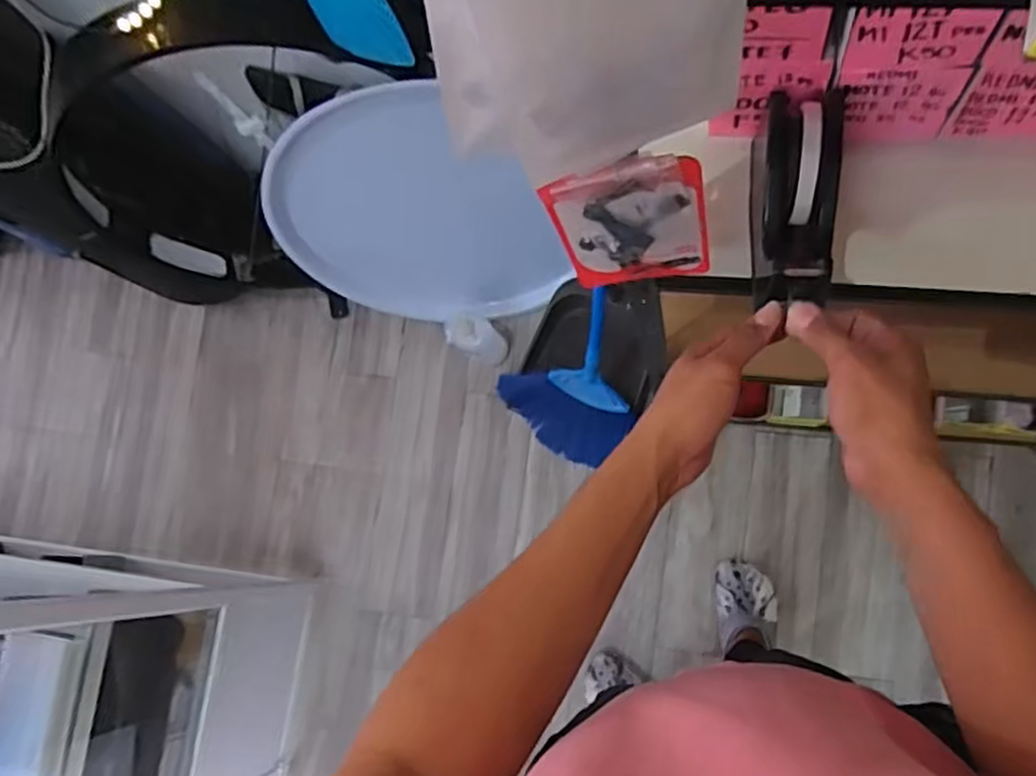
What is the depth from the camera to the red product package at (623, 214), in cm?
49.2
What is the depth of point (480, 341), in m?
1.38
